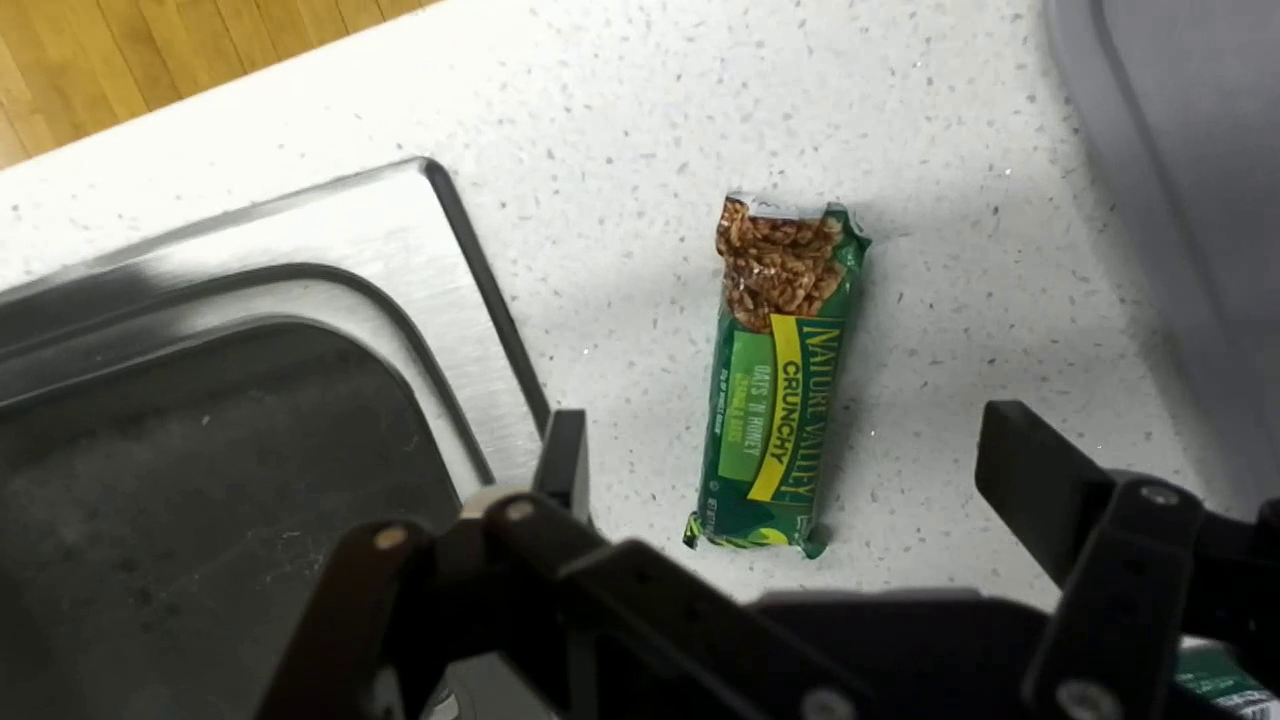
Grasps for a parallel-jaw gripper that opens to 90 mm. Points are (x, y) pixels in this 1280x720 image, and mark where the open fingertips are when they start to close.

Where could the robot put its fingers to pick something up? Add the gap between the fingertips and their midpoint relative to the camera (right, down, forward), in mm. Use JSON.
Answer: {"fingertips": [[678, 382], [855, 396]], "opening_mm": 62, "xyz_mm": [42, 13, 256]}

